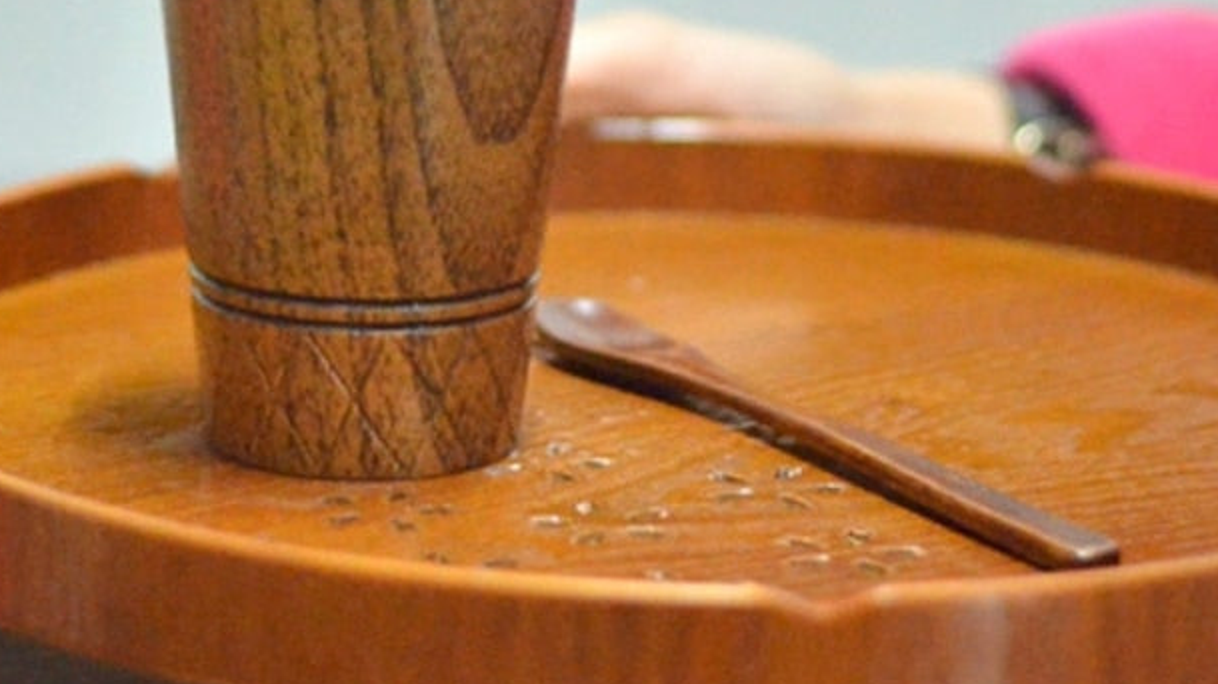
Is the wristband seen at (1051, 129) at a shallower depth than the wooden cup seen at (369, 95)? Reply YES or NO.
NO
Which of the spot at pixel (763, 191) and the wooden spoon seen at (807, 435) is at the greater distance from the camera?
the spot at pixel (763, 191)
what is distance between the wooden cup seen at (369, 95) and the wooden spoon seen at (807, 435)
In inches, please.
3.8 inches
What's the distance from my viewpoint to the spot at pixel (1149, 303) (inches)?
30.2 inches
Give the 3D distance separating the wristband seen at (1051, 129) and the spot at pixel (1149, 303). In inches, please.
12.6 inches
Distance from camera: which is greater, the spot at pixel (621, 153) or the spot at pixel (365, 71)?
the spot at pixel (621, 153)
